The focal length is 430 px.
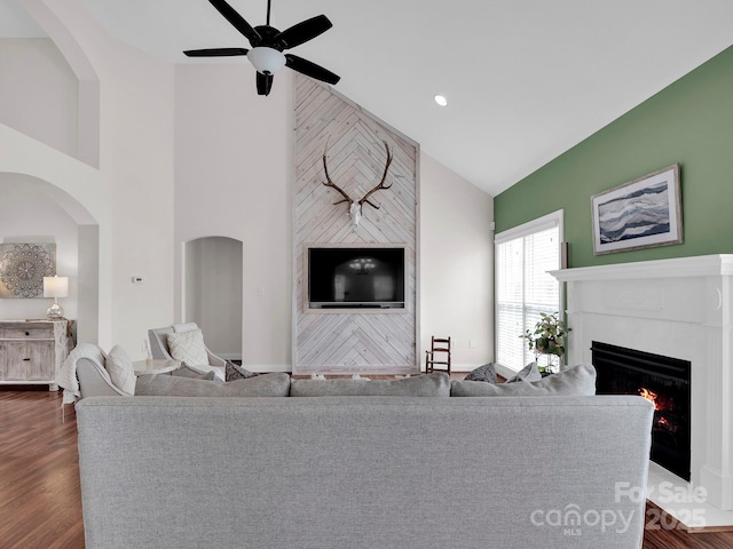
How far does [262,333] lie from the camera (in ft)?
20.9

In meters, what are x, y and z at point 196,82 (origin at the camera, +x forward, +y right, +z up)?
(6.30, -2.48, 2.80)

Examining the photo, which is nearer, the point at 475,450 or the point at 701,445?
the point at 475,450

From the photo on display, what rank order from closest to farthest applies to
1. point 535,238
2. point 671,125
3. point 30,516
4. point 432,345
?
point 30,516, point 671,125, point 535,238, point 432,345

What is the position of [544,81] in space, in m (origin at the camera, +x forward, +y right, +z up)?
(3.54, 1.46, 1.58)

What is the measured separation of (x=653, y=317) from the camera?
2.94 metres

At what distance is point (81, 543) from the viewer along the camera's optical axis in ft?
7.02

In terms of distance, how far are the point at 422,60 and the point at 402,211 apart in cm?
251

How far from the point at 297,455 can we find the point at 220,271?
20.2 feet

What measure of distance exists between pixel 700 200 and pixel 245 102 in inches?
226

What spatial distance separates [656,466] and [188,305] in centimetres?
634

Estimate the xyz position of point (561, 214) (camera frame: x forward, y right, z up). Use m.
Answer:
(4.35, 1.97, 0.61)

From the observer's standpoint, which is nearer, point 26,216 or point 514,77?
point 514,77

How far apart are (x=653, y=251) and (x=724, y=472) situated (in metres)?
1.43

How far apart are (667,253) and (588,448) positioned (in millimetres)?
1861

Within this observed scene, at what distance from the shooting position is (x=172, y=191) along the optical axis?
20.6 feet

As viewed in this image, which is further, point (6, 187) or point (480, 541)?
point (6, 187)

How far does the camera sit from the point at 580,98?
3.50 metres

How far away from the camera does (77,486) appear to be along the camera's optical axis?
2805 millimetres

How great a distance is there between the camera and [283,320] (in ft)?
20.9

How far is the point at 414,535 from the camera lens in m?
1.72

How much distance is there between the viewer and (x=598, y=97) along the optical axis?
3.37m

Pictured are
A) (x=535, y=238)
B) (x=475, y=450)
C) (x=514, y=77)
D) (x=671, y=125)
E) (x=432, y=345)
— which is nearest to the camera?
(x=475, y=450)
